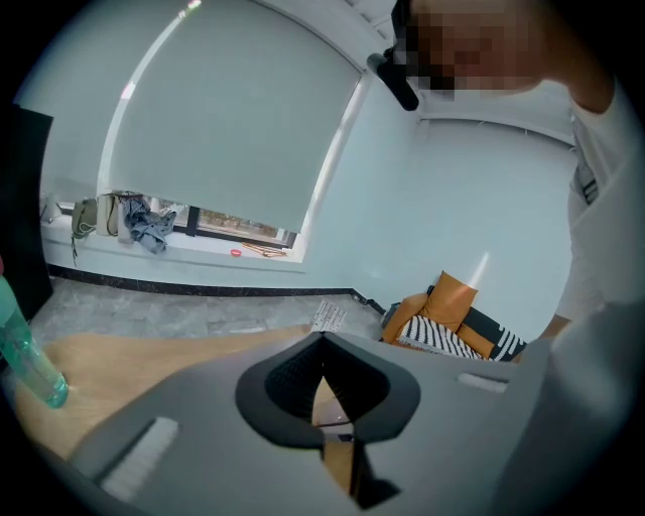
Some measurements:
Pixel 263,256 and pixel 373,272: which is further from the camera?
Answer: pixel 373,272
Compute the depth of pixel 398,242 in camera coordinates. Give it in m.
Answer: 1.8
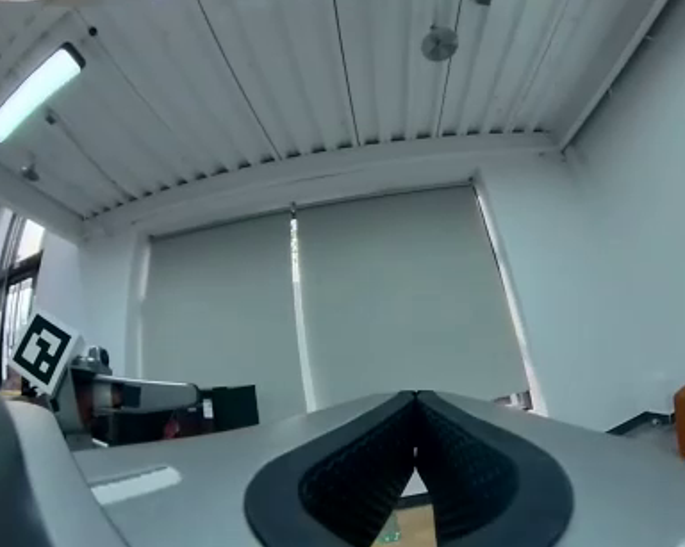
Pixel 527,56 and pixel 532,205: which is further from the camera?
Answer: pixel 532,205
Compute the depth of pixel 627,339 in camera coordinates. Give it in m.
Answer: 1.4
